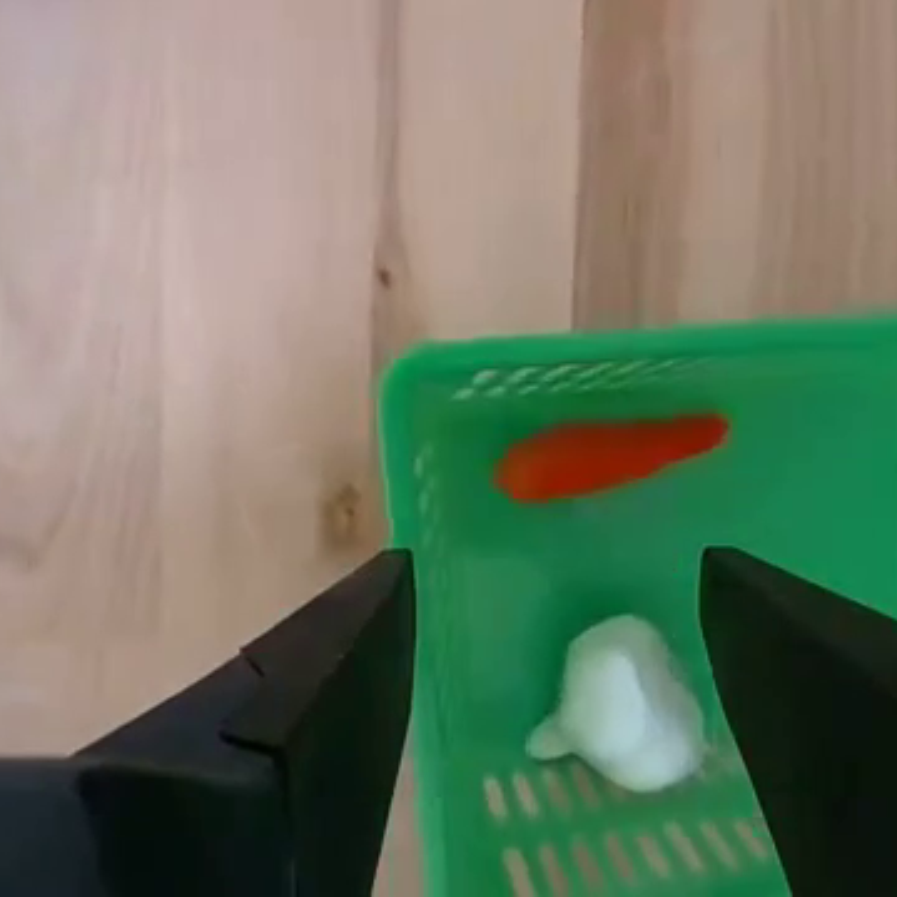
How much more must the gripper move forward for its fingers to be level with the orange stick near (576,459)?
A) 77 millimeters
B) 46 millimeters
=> A) 77 millimeters
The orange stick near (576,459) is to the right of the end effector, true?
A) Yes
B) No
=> A) Yes
